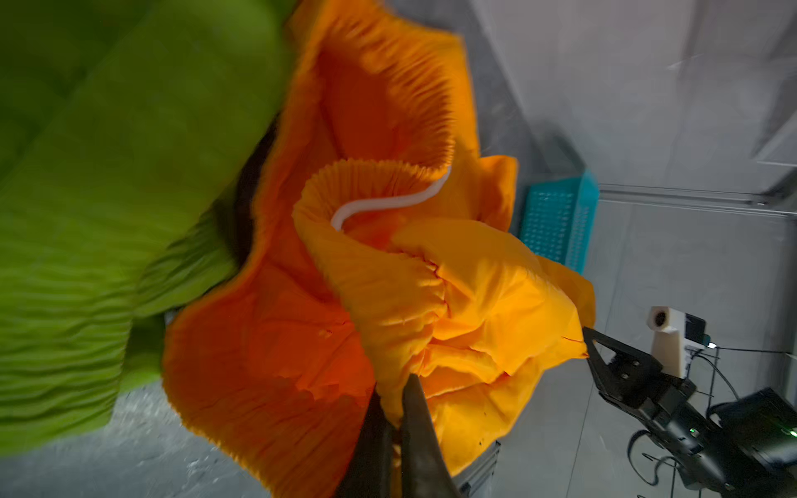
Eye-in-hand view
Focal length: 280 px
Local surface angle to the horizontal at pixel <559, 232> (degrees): 73°
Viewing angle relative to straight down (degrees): 50°
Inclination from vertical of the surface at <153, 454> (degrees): 90°
